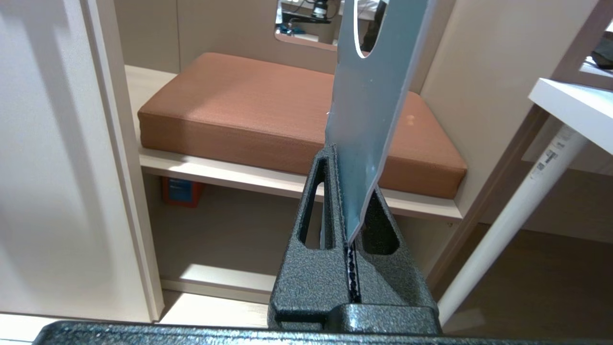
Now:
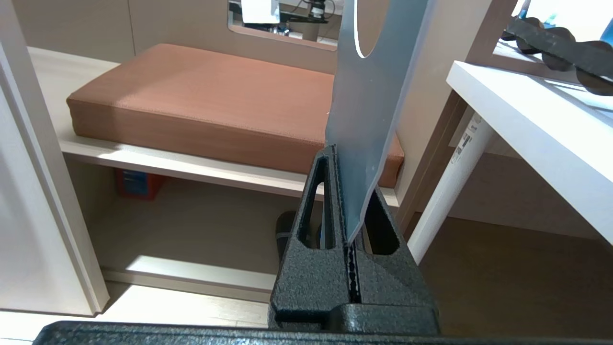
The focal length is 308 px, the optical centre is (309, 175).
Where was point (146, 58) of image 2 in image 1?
[200, 68]
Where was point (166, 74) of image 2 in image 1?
[225, 85]
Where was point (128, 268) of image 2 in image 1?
[182, 277]
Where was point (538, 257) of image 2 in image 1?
[572, 262]
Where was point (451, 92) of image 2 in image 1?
[532, 108]
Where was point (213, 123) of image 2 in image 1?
[282, 135]
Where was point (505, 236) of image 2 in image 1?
[537, 241]
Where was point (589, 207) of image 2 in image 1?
out of view
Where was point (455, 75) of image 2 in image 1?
[541, 93]
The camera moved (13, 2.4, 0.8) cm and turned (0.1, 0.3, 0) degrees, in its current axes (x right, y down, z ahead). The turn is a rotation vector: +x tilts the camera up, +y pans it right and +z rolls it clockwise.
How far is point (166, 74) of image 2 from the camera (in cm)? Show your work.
Same point in image 1: (225, 85)
Lens distortion: small
With the camera's turn undone = (225, 85) rotated by (-0.1, -0.3, 0) degrees = (223, 85)
Disparity in x = 223 - 166 = 57 px
Pixels from centre = 223 - 309 = -86 px
Depth = (focal length × move right - pixels from centre × move ahead) / disparity = (308 × 13 - (-86) × 0.8) / 57 = (4004 - (-68.8)) / 57 = 4072.8 / 57 = 71.5 cm
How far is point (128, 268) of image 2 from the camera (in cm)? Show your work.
Same point in image 1: (182, 277)
Lens distortion: small
With the camera's turn undone = (182, 277) rotated by (-0.1, -0.3, 0) degrees = (180, 278)
Disparity in x = 180 - 128 = 52 px
Pixels from centre = 180 - 309 = -129 px
Depth = (focal length × move right - pixels from centre × move ahead) / disparity = (308 × 13 - (-129) × 0.8) / 52 = (4004 - (-103.2)) / 52 = 4107.2 / 52 = 79.0 cm
